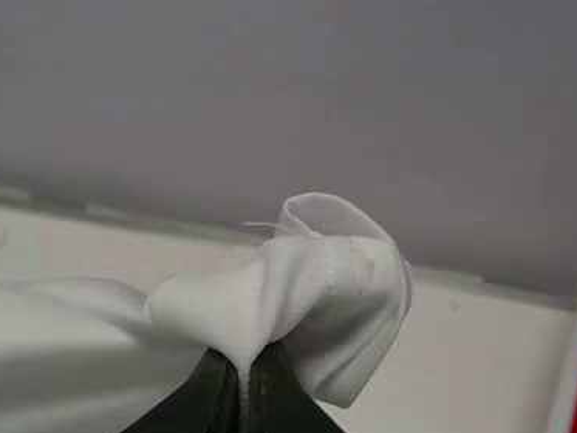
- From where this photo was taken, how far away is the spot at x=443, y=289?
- The camera is 0.630 m from the spot at x=443, y=289.
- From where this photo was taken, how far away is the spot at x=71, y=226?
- The camera is 0.691 m from the spot at x=71, y=226.
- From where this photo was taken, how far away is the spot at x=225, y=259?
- The camera is 0.659 m from the spot at x=225, y=259.
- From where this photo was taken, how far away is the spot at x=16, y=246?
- The camera is 0.670 m from the spot at x=16, y=246.
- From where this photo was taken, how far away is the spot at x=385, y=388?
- The camera is 0.550 m from the spot at x=385, y=388.
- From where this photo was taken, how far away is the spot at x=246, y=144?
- The camera is 0.609 m from the spot at x=246, y=144.
